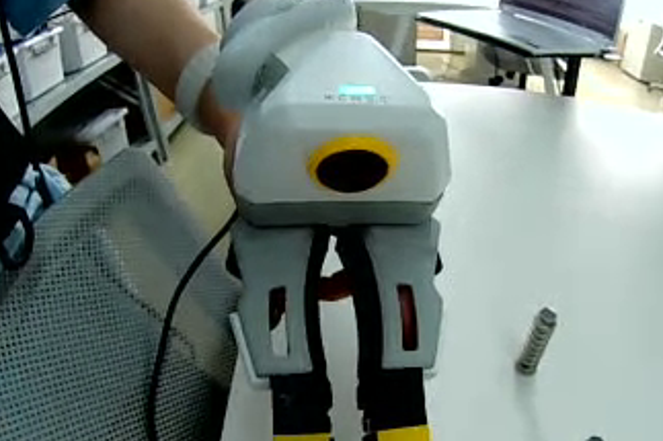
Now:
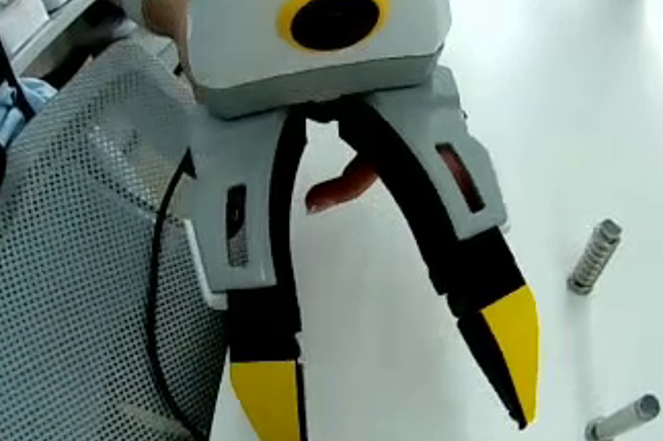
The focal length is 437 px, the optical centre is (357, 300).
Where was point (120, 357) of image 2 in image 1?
[119, 437]
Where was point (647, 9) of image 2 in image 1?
[577, 120]
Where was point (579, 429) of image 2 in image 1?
out of view
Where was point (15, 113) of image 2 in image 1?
[36, 196]
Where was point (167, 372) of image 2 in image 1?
out of view
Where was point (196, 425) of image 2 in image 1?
out of view
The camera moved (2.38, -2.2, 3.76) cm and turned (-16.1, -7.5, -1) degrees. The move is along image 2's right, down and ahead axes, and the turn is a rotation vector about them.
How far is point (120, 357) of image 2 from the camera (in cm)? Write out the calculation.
In image 1: (119, 437)
Lens distortion: too large to triangulate
Depth ≈ 23.1 cm
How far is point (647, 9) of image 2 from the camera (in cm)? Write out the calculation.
In image 1: (577, 120)
Lens distortion: too large to triangulate
Depth ≈ 41.2 cm
